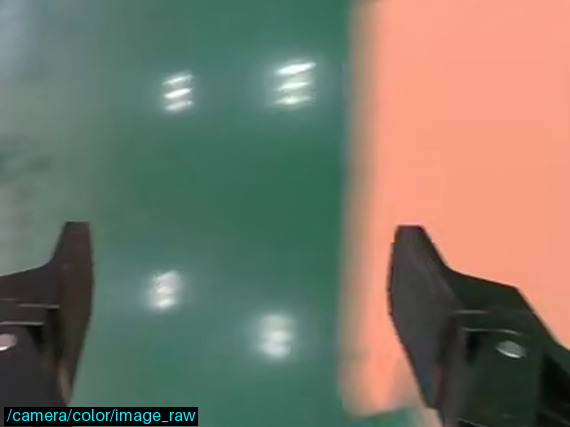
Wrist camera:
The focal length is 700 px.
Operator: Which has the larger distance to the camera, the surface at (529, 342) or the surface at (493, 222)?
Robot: surface at (493, 222)
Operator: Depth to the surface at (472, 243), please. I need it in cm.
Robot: 43.0
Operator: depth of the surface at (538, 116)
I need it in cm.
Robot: 39.5
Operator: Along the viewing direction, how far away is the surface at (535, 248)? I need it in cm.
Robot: 39.8
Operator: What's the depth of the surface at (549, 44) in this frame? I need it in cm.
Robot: 38.8
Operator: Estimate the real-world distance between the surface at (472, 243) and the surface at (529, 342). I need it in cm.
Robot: 31.5
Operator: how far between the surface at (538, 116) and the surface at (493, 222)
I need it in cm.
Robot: 6.4
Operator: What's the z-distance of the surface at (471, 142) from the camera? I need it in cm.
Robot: 43.1
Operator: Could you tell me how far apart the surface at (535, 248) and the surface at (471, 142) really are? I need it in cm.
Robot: 7.4
